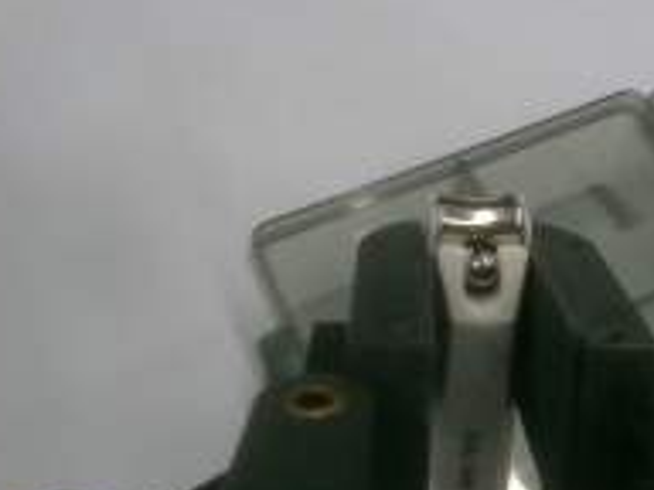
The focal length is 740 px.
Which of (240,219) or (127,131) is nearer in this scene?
(240,219)

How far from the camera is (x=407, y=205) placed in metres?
0.219

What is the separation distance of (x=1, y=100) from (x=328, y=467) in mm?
289

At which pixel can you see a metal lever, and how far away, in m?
(471,389), 0.088 m

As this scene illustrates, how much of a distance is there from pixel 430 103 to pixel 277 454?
243mm

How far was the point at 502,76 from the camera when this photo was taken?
29.4cm

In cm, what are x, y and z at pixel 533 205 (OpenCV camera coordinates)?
(6.8, -1.3, 23.9)

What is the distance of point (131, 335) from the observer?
23.7cm

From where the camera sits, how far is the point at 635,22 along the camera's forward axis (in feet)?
1.012

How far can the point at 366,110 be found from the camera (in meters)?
0.289

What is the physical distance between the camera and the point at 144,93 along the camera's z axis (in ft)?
0.996

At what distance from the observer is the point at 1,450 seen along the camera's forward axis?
0.218 m

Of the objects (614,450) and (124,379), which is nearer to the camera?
(614,450)

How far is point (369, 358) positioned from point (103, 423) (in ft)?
0.545

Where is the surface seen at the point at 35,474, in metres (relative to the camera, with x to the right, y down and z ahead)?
(-0.079, 0.063, 0.213)

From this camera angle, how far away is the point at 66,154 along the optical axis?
286 millimetres

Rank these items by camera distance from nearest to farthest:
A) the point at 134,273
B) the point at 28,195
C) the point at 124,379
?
the point at 124,379 → the point at 134,273 → the point at 28,195

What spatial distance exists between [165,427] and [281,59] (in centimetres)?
16.2
